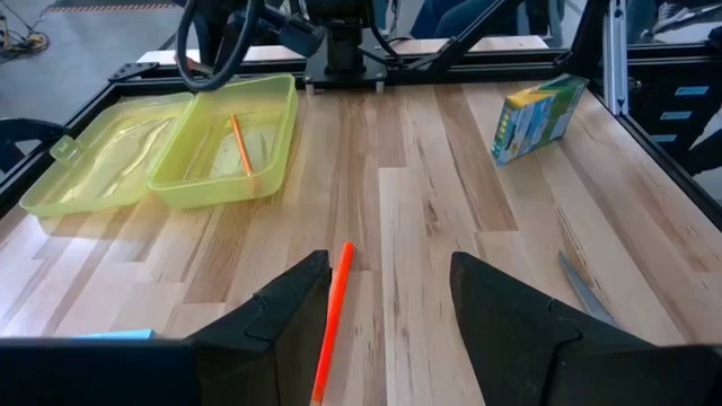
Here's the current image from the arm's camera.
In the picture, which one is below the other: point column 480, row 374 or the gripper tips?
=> point column 480, row 374
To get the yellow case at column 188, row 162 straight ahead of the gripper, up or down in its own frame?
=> down
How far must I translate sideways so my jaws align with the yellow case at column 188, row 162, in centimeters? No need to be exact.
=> 23 cm left
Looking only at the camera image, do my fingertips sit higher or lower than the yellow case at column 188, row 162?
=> lower
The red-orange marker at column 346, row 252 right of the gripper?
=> nope
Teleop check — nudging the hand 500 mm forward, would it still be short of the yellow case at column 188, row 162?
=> nope
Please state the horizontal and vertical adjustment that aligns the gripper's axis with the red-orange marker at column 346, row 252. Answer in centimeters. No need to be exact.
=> 3 cm left, then 10 cm down
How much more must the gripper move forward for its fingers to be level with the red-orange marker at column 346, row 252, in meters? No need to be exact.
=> ~0.20 m
